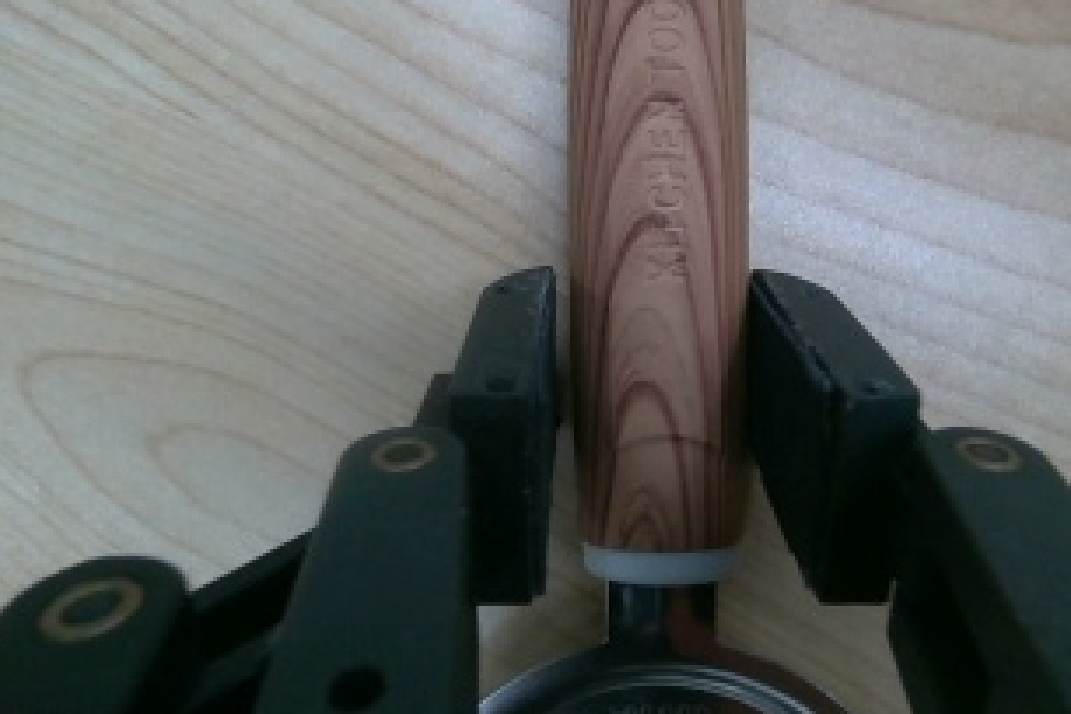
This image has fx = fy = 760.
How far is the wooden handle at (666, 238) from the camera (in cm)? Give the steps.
Actual span ≈ 1.9 cm
Endpoints: (575, 238), (743, 238)
Span in the image = 743 - 575 = 168 px
Depth = focal length × actual span / span in the image = 760 × 1.9 / 168 = 8.6 cm
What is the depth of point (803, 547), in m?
0.078
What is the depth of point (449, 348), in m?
0.111
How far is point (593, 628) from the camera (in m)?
0.112
